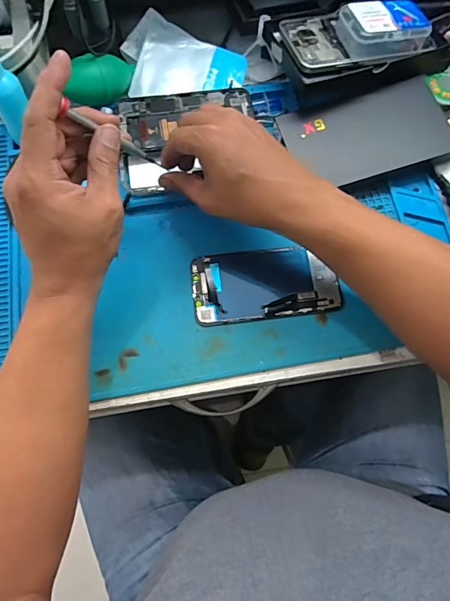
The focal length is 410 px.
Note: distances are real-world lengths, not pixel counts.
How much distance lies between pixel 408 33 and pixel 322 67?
0.297 ft

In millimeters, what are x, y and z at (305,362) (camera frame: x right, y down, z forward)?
(77, 57, 397)

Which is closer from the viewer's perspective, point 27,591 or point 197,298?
point 27,591

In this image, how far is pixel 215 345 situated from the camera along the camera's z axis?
40.0cm

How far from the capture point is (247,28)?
17.94 inches

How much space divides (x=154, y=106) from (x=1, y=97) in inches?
5.88

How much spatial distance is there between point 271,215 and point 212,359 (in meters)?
0.15

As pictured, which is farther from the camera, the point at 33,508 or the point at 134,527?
the point at 134,527

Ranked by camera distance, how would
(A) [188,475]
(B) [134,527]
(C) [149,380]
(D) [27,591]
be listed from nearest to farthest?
(D) [27,591]
(C) [149,380]
(B) [134,527]
(A) [188,475]

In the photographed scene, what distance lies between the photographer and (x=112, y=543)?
0.52 m

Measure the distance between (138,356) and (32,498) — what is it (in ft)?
0.46

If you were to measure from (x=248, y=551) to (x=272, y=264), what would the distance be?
0.25 meters

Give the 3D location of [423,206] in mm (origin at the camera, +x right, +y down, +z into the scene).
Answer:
(213, -102, 436)

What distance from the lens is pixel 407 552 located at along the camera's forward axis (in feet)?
0.99

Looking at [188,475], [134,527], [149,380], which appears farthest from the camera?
[188,475]

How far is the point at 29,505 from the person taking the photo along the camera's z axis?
30.6 centimetres

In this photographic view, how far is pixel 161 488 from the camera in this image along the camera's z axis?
0.54 meters

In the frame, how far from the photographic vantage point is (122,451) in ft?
1.84

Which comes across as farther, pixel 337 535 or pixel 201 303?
pixel 201 303

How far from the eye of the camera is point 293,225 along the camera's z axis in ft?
1.08

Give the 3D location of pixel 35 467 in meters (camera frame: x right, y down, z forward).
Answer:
(-0.139, 0.120, 0.308)

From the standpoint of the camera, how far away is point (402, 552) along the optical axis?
303 mm

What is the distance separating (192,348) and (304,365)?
10.9 centimetres
